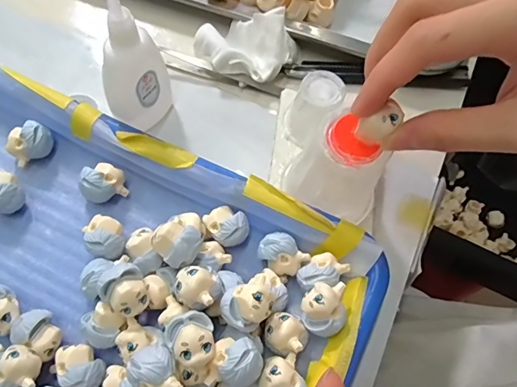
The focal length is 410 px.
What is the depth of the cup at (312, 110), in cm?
27.0
